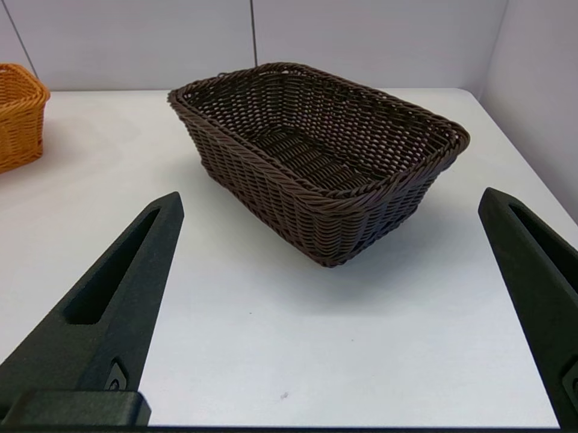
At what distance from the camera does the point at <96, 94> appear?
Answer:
69.2 centimetres
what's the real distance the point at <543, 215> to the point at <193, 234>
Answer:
36.0 centimetres
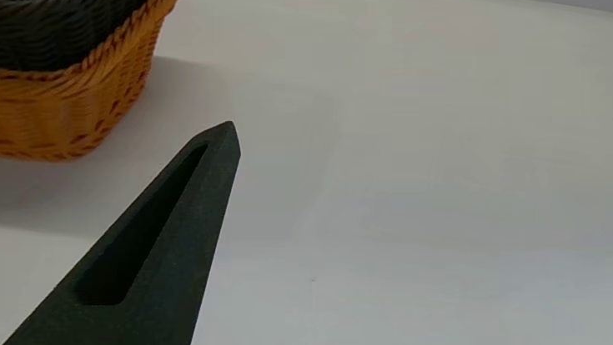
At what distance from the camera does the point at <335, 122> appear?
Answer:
43.3 centimetres
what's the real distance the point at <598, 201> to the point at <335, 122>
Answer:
20.9 centimetres
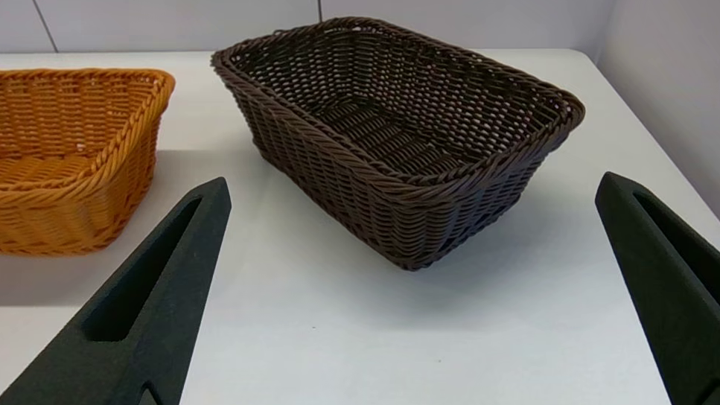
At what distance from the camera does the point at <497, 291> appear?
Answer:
33.3 centimetres
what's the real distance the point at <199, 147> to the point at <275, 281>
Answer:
21.3 centimetres
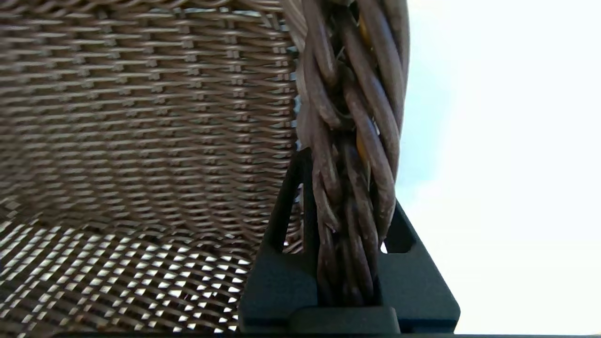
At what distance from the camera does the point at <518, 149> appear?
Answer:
17.8 centimetres
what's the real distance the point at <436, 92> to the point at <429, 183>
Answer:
5.9 centimetres
